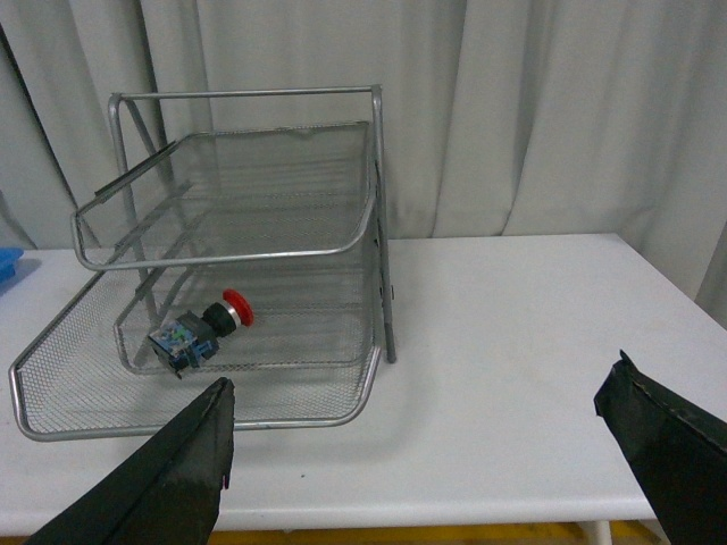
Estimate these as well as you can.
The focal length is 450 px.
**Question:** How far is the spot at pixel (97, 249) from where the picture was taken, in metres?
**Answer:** About 0.395 metres from the camera.

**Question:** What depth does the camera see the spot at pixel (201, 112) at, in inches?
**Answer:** 24.6 inches, roughly.

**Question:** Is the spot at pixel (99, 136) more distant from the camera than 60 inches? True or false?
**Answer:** False

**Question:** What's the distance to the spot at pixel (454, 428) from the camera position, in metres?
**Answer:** Somewhere near 0.419 metres.

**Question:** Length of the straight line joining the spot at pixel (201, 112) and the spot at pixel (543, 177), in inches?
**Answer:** That's roughly 20.0 inches.

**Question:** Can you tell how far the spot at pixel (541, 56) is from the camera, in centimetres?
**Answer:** The spot at pixel (541, 56) sits about 59.7 centimetres away.

